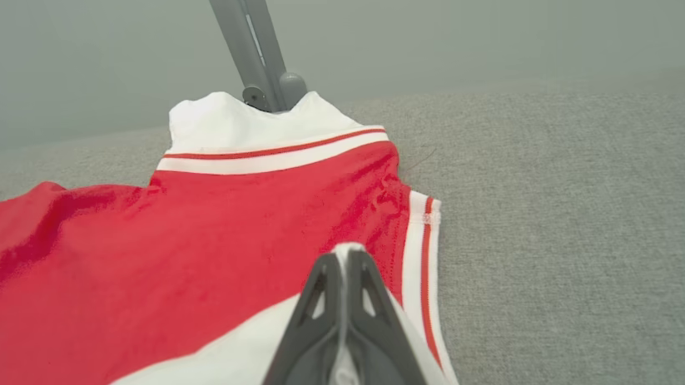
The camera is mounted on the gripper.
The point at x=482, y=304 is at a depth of one hundred ninety millimetres.
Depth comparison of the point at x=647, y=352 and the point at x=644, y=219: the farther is the point at x=644, y=219.
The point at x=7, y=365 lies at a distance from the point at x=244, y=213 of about one hundred forty-eight millimetres.
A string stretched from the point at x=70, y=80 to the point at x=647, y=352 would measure seven hundred ninety-two millimetres.
